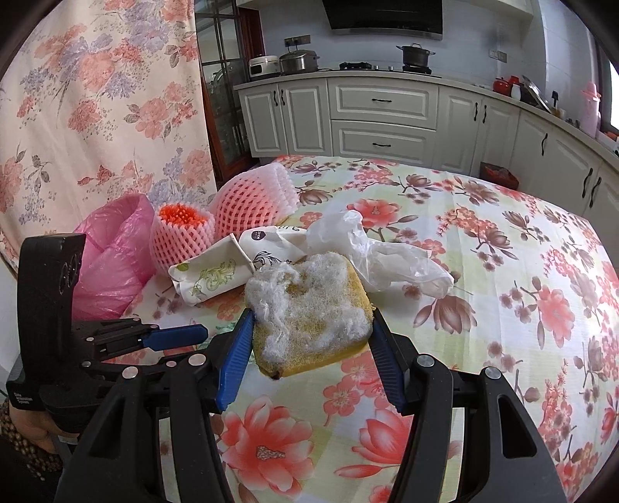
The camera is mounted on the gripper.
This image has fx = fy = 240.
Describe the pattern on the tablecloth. Red and pink flowers
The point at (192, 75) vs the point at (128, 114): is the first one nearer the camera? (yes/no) no
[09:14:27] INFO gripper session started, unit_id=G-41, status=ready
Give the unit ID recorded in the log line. G-41
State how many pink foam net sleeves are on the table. Two
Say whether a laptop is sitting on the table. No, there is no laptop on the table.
